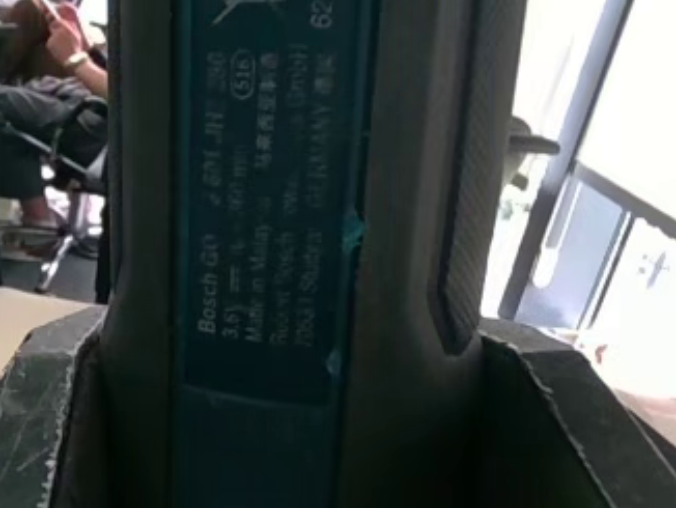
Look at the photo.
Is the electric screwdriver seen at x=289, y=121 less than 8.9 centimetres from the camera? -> Yes
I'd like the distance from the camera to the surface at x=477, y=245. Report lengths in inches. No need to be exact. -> About 3 inches
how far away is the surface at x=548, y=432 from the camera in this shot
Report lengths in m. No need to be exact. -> About 0.07 metres
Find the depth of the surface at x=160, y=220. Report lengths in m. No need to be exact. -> About 0.07 metres
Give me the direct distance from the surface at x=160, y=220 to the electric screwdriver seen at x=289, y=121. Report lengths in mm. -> About 13 millimetres
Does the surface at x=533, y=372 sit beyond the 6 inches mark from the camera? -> No
